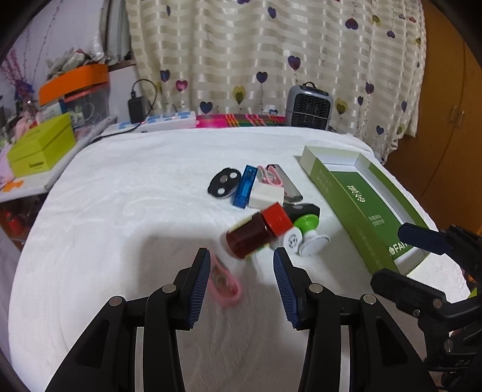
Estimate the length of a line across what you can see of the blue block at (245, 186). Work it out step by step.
Physical size ≈ 5.5 cm
Opposite edges: (238, 207), (252, 166)
Size in pixels = √((252 - 238)² + (207 - 166)²) = 43 px
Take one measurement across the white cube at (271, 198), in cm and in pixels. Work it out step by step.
Physical size ≈ 3.9 cm
Opposite edges: (251, 192), (283, 202)
Size in pixels = √((283 - 251)² + (202 - 192)²) = 34 px
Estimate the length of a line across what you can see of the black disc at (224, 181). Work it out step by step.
Physical size ≈ 4.7 cm
Opposite edges: (214, 197), (234, 168)
Size in pixels = √((234 - 214)² + (197 - 168)²) = 35 px
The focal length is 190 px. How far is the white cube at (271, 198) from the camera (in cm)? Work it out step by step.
Depth = focal length · physical size / size in pixels = 190 · 3.9 / 34 = 21.8 cm
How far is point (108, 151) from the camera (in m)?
0.289
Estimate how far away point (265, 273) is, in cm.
16.3
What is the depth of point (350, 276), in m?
0.161
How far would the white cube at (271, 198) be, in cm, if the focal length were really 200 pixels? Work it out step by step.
Depth = focal length · physical size / size in pixels = 200 · 3.9 / 34 = 22.9 cm
